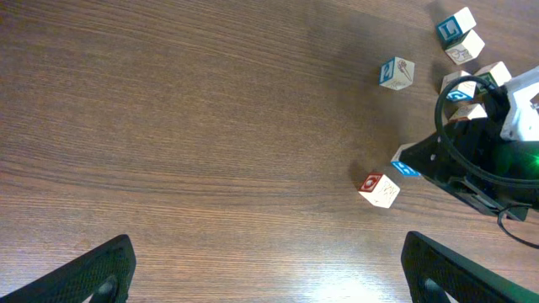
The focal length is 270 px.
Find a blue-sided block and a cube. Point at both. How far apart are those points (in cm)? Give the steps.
Blue-sided block: at (401, 169), depth ~ 36.4 cm
Cube: at (397, 68), depth ~ 34.8 cm
Difference across the image ~ 13.1 cm
Depth difference = 36.4 - 34.8 = 1.6 cm
Distance = sqrt(difference across the image**2 + depth difference**2) = sqrt(13.1**2 + 1.6**2) = 13.2 cm
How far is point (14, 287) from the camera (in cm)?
25.3
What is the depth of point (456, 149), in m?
0.255
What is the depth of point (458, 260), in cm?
7.3
